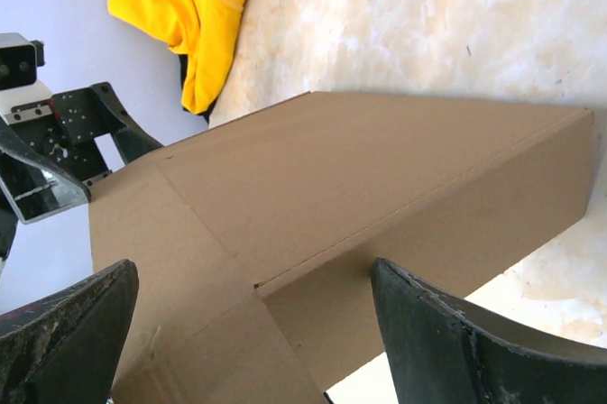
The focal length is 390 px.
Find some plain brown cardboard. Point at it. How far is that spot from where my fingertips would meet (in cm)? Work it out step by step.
Where the fingertips would meet: pixel (254, 265), depth ~ 14.9 cm
Plain brown cardboard: pixel (254, 214), depth ~ 18.3 cm
Forward = object depth - fingertip depth = 18.3 - 14.9 = 3.4 cm
Right of the fingertips ~ -0.1 cm
Down from the fingertips ~ -1.9 cm
Total distance = sqrt(forward**2 + right**2 + down**2) = sqrt(3.4**2 + (-0.1)**2 + (-1.9)**2) = 3.9 cm
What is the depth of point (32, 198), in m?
0.33
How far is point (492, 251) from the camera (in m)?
0.18
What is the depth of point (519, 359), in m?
0.06
